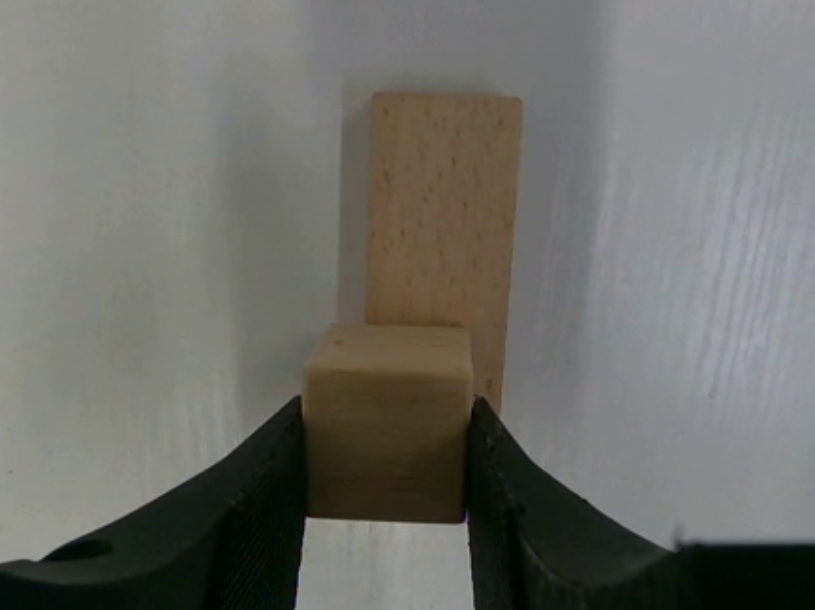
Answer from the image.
Input: To be placed on the small pale cube located at (385, 387), does the long pale block located at (444, 149) have to go down or up in the frame?
a: up
b: down
Output: b
Input: Is the small pale cube located at (385, 387) skinnier than 5 cm?
a: Yes
b: No
Output: a
